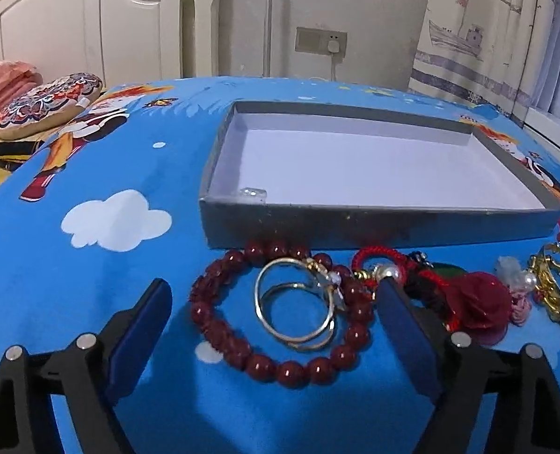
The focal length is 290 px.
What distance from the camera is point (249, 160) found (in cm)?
23.0

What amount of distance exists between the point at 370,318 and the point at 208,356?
0.240 feet

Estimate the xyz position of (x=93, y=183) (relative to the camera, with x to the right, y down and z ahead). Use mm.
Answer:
(-154, -34, 202)

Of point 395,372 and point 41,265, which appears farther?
point 41,265

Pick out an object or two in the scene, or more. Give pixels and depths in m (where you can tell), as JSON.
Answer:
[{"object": "white headboard", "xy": [98, 19], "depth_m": 0.671}, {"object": "red rose charm", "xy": [478, 303], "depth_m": 0.109}, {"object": "patterned cushion", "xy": [49, 104], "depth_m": 0.497}, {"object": "shallow grey tray", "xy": [368, 220], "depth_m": 0.149}, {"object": "dark red bead bracelet", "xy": [270, 361]}]

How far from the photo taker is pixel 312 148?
25.4 cm

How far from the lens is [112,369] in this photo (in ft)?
0.205

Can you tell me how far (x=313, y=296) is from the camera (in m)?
0.138

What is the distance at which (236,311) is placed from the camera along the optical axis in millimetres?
129

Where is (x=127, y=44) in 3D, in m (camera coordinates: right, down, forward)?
(-0.537, -0.631, 0.753)

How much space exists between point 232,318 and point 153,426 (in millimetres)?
61

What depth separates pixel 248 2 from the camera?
2.385ft

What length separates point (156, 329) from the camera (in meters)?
0.097

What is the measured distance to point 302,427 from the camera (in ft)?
0.294

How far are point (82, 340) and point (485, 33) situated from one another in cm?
91.9

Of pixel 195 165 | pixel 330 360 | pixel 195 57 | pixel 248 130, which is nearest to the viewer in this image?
pixel 330 360

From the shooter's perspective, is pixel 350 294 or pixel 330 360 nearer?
pixel 330 360

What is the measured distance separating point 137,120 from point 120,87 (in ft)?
0.700
